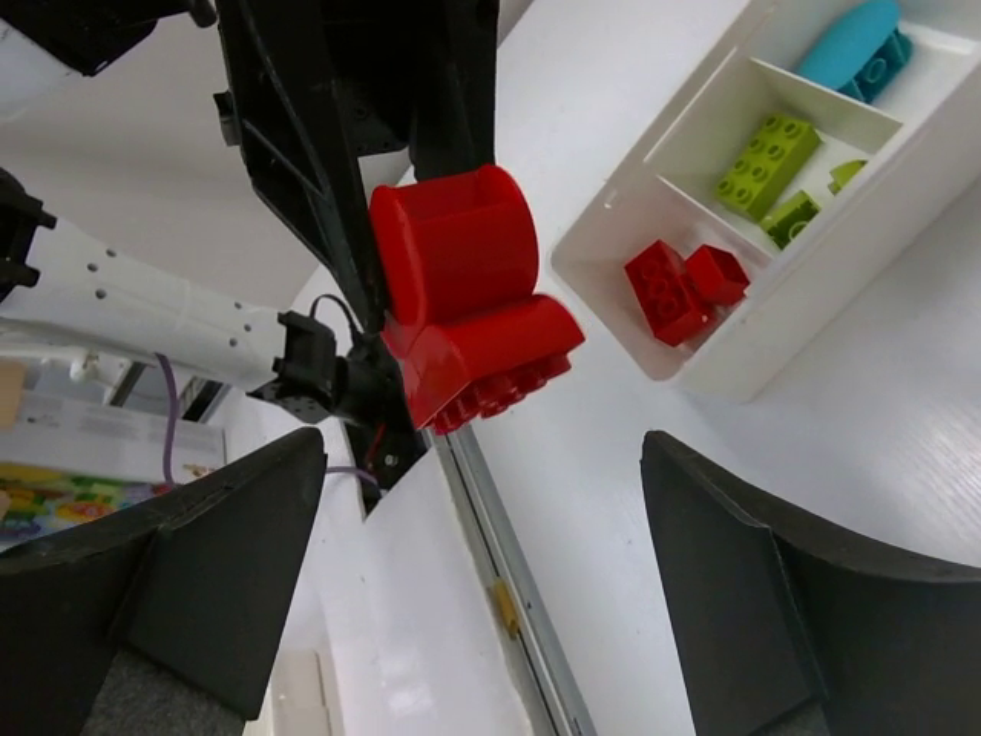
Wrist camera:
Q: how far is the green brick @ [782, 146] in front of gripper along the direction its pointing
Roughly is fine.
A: 0.27 metres
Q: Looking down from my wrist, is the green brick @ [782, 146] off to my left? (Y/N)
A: N
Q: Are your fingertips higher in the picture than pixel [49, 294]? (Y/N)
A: N
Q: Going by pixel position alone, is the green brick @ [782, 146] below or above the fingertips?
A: above
